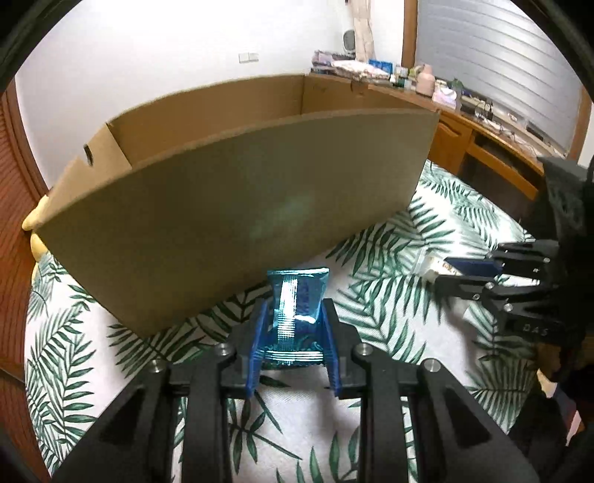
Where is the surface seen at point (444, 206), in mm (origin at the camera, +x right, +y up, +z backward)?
(202, 55, -258)

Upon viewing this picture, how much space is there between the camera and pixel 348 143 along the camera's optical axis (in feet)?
0.408

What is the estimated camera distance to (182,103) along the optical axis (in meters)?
0.229

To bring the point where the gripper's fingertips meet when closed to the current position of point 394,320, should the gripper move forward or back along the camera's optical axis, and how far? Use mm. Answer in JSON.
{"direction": "forward", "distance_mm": 27}

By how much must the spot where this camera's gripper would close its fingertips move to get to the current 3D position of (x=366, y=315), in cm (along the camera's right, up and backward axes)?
(5.3, -1.7, -3.0)

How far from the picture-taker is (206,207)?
0.102 metres

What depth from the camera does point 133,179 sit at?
71mm

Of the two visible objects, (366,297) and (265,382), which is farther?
(366,297)

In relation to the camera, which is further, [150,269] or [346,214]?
[346,214]

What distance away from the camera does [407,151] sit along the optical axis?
0.551 feet

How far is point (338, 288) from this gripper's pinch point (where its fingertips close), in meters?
0.058

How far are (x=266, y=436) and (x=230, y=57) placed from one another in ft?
6.819

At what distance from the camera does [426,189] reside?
0.281 meters

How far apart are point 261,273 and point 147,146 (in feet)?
0.793

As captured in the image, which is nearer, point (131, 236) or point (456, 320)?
point (131, 236)

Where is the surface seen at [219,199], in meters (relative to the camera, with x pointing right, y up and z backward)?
(-0.036, 0.023, -0.103)

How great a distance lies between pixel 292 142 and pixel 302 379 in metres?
0.139

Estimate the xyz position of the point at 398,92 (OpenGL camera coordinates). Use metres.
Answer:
(0.667, 1.003, -1.123)

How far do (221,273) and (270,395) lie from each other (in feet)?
0.282

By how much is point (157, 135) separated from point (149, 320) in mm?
240

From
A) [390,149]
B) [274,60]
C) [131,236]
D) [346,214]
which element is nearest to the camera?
[131,236]

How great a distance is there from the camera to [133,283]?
0.104 meters

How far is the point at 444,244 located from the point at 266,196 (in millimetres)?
201

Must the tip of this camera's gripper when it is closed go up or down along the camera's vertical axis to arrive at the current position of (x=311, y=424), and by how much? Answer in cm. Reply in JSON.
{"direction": "down", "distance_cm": 7.4}

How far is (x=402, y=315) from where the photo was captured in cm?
16.0

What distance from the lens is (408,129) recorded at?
0.146m

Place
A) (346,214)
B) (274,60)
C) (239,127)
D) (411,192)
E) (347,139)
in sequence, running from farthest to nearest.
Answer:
(274,60) > (239,127) > (411,192) > (346,214) > (347,139)
